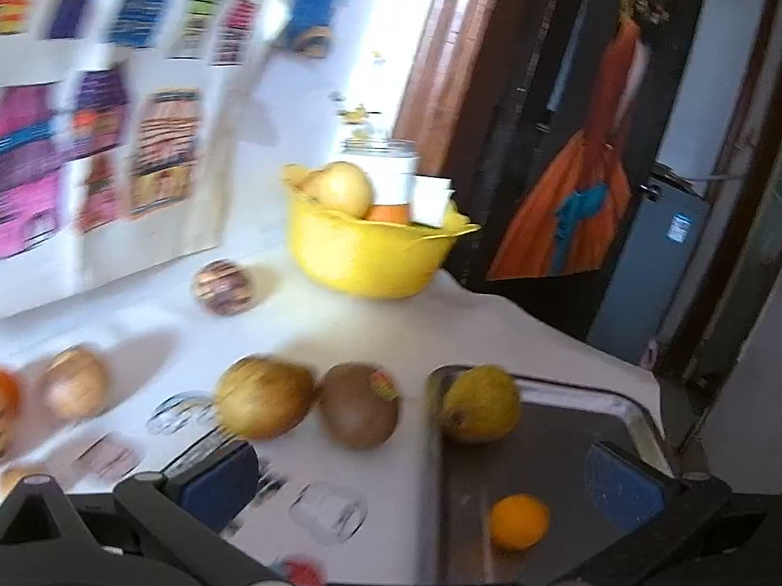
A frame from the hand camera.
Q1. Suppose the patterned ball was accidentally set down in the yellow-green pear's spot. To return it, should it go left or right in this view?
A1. Left

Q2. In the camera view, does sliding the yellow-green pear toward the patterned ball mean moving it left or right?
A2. Left

